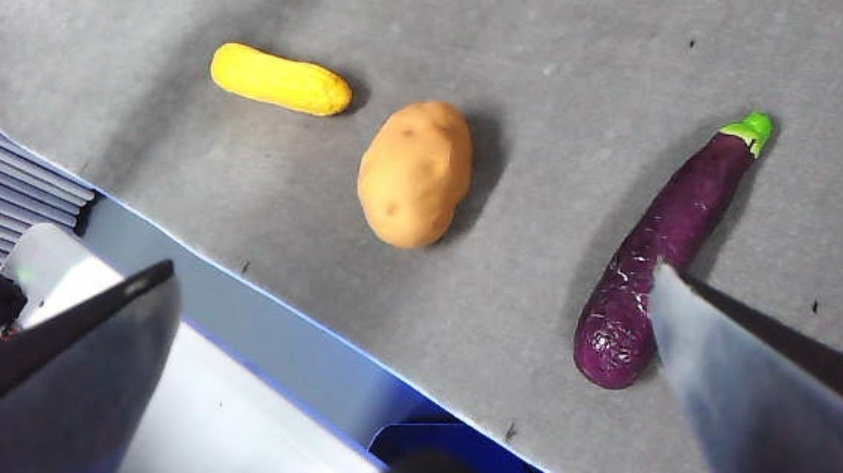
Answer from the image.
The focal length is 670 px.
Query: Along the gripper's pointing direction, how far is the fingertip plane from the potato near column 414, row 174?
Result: 9.4in
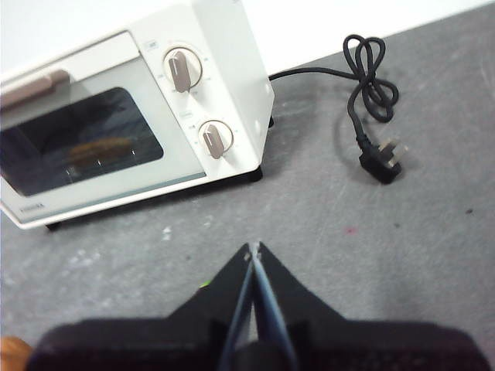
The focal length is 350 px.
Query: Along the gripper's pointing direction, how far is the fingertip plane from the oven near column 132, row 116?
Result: 9.7in
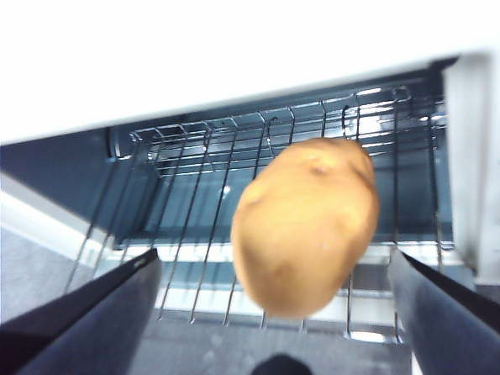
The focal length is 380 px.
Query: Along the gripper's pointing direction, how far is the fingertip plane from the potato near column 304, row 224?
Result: 0.8in
